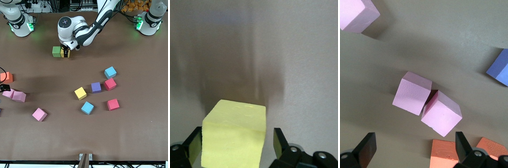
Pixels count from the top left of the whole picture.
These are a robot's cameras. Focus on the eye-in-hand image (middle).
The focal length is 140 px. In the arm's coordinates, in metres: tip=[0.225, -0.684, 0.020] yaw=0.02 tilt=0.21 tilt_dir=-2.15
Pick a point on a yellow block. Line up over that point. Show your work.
Yellow block: at (234, 138)
Going straight down, the gripper lands at: (238, 136)
Gap right in the image ≈ 0.002 m
Gap up in the image ≈ 0.022 m
Image right, in the arm's axes = (cos(yaw), sin(yaw)) = (cos(0.02), sin(0.02)) = (1.000, 0.020)
Image up, in the arm's axes = (-sin(yaw), cos(yaw)) = (-0.020, 1.000)
Move = gap right * image right + gap up * image up = 0.002 * (1.000, 0.020) + 0.022 * (-0.020, 1.000) = (0.002, 0.022) m
Target = tip + move = (0.225, -0.684) + (0.002, 0.022) = (0.227, -0.662) m
Distance to move = sqrt(0.002^2 + 0.022^2) = 0.022 m
Already lined up (within 0.02 m)? 0.022 >= 0.02, so no
